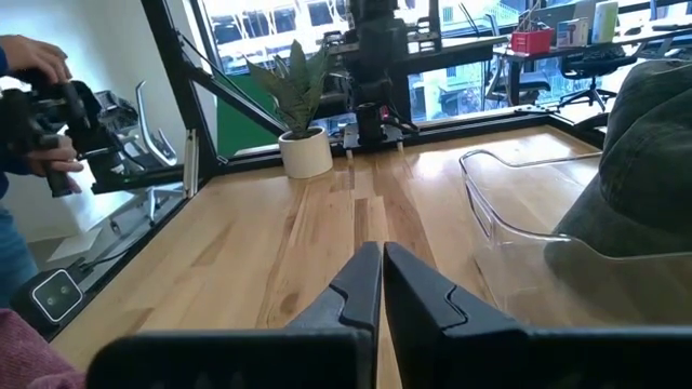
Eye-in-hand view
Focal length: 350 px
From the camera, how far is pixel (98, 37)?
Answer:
302.8 centimeters
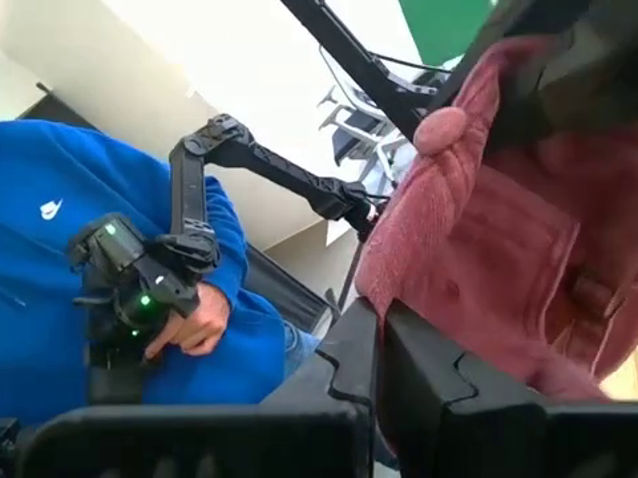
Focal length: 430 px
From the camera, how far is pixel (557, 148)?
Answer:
15.1 centimeters
